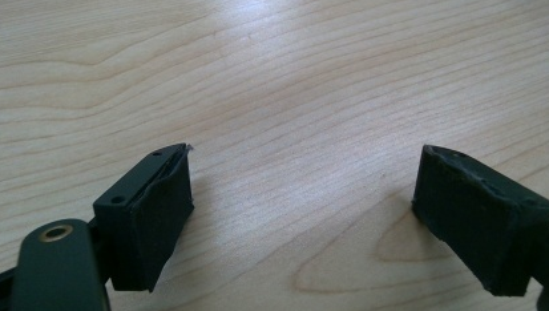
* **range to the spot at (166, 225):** 76 mm.
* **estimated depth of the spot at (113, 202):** 64 mm.
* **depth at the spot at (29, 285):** 50 mm.
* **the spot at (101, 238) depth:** 65 mm.
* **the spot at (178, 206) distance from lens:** 82 mm.
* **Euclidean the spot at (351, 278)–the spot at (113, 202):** 74 mm.
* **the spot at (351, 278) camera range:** 93 mm.
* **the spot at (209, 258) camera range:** 96 mm.
